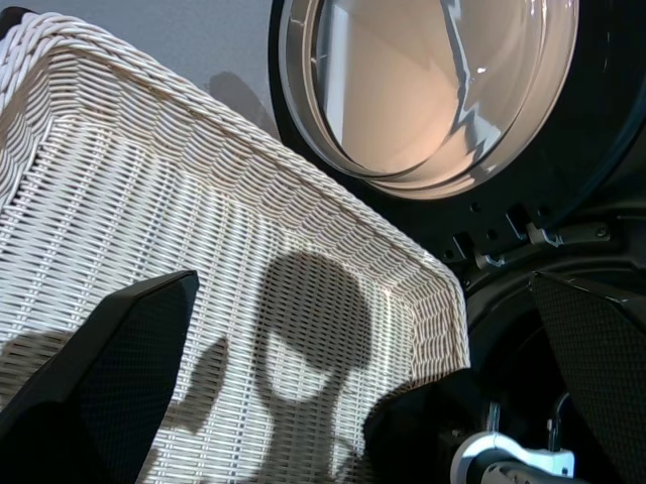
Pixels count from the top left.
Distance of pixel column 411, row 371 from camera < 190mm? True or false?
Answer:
False.
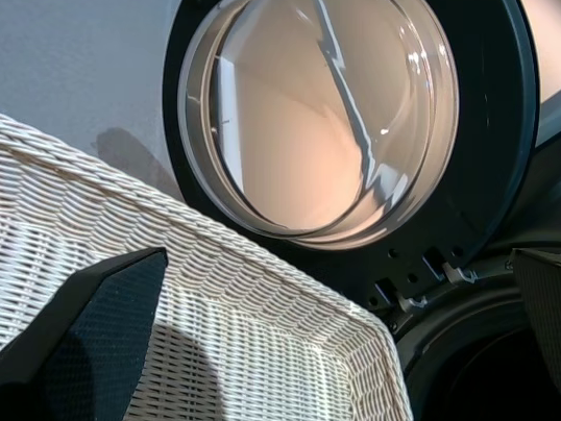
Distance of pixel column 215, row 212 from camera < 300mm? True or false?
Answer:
False.
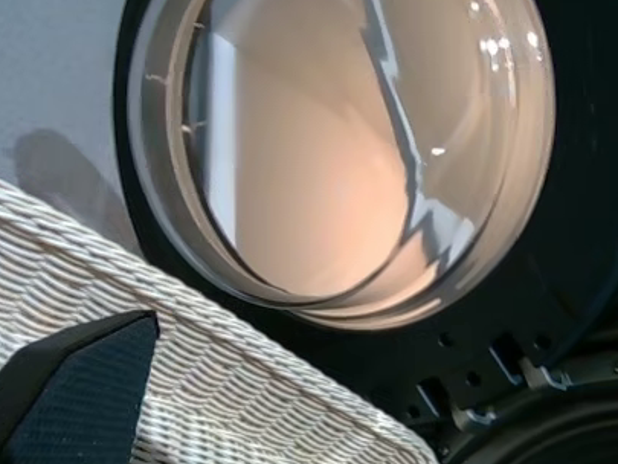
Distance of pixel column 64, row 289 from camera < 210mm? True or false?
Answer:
False.
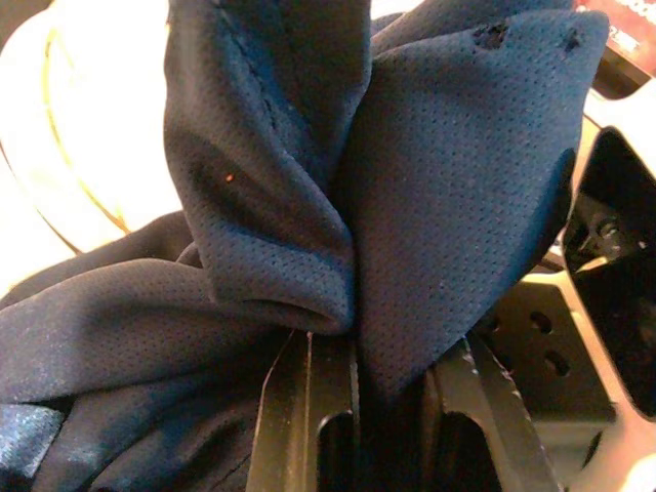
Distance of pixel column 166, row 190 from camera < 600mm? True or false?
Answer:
True.
